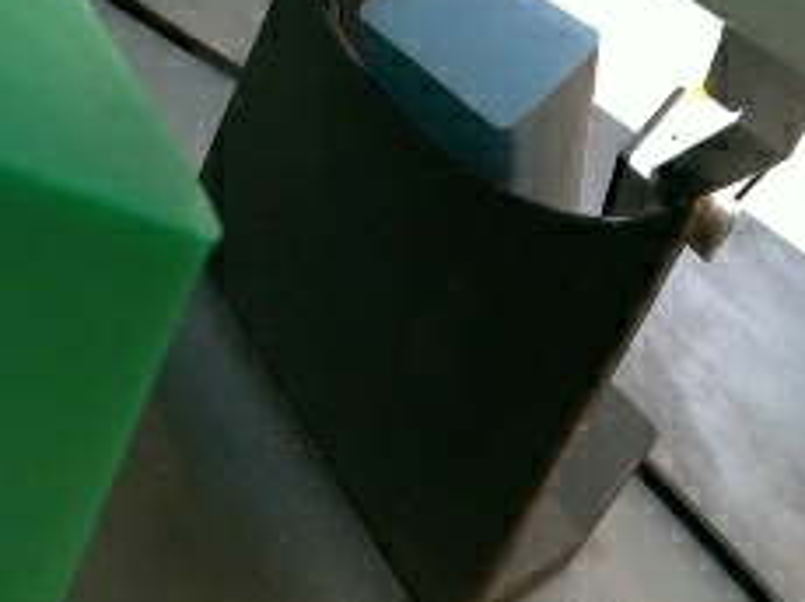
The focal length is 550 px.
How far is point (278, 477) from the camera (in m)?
0.107
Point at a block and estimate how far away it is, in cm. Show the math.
Location: (495, 75)
Endpoints: (371, 0), (586, 131)
Span in pixels = √((586 - 371)² + (131 - 0)²) = 252 px
True span ≈ 5.3 cm
Depth = focal length · true span / span in pixels = 550 · 5.3 / 252 = 11.6 cm
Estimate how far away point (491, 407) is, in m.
0.104
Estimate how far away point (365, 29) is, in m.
0.126
